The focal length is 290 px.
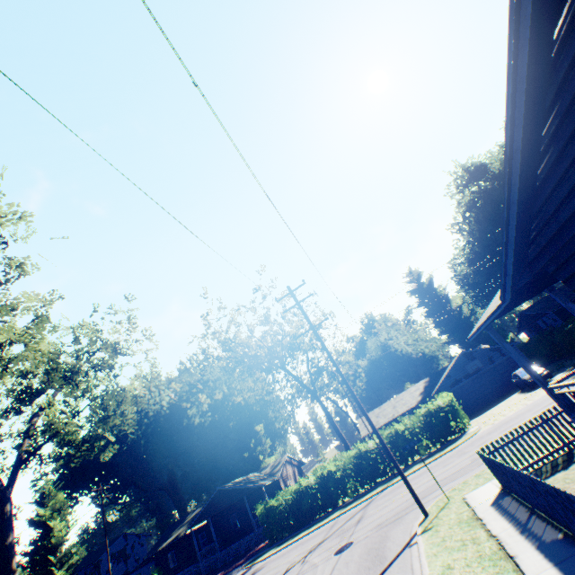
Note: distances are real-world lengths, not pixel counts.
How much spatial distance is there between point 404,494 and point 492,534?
10206 mm

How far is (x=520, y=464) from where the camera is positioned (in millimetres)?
9922

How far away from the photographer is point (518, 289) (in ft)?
23.6

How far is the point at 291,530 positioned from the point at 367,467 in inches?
330

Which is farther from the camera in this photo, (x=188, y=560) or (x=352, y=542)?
(x=188, y=560)

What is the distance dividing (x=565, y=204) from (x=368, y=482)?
26.2 metres

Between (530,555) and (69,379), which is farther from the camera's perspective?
(69,379)

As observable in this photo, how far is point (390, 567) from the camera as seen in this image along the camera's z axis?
9.27 m

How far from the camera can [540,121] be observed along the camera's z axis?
4410mm

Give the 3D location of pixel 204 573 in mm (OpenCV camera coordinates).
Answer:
(-9133, 31446, 31594)

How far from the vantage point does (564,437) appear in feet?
32.2

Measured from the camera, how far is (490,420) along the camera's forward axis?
21.9 meters

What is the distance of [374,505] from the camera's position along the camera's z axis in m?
17.9

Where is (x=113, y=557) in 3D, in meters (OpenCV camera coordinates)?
(-30.54, 47.42, 50.50)

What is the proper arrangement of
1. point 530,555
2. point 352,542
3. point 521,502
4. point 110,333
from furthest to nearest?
point 110,333 → point 352,542 → point 521,502 → point 530,555

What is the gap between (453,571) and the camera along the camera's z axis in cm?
697

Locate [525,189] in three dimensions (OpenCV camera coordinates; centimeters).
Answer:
(426, -176, 515)

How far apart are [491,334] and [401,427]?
18.0 meters

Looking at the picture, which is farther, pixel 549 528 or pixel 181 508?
pixel 181 508

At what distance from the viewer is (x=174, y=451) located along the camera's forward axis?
60531mm

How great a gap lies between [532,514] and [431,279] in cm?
5259

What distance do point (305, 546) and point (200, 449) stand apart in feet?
149

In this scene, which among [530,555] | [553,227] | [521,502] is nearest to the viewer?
[553,227]
